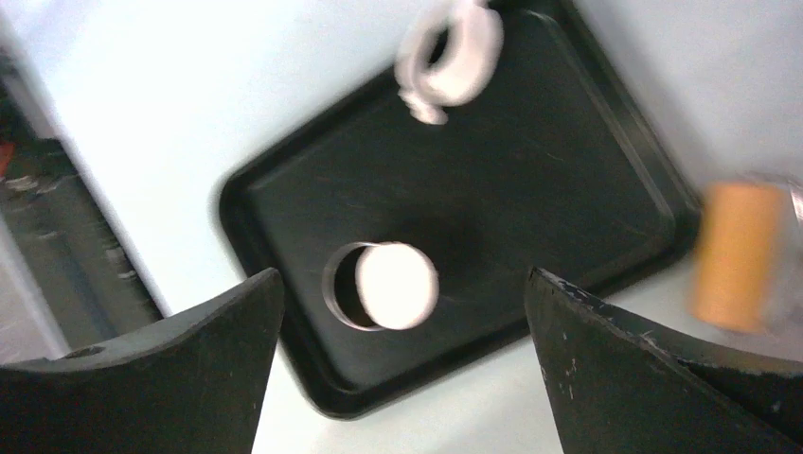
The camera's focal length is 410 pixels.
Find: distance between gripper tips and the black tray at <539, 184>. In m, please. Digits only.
0.210
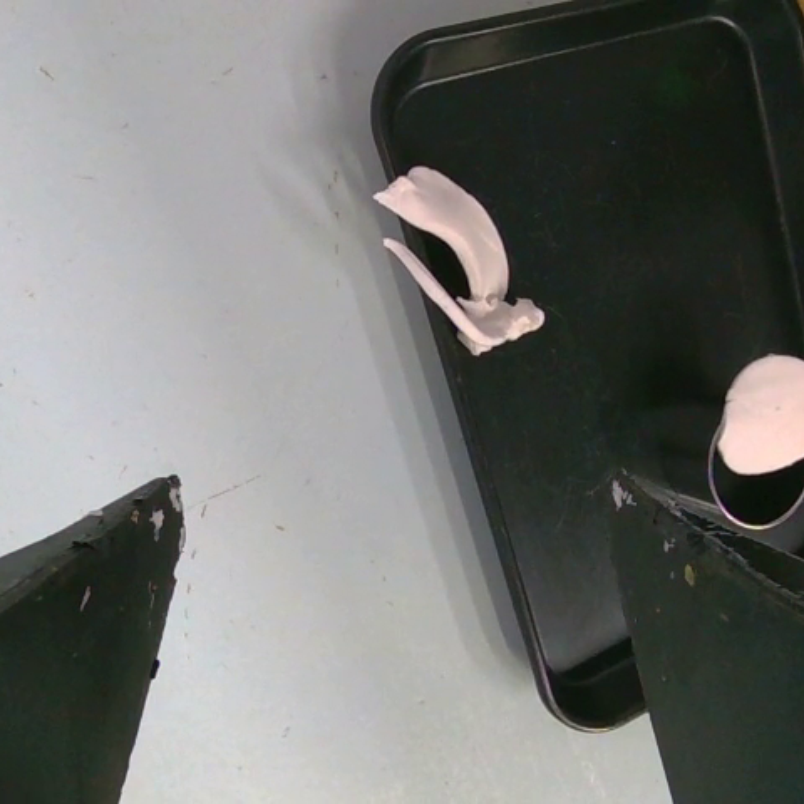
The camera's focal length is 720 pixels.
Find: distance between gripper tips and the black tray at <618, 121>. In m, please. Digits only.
0.290
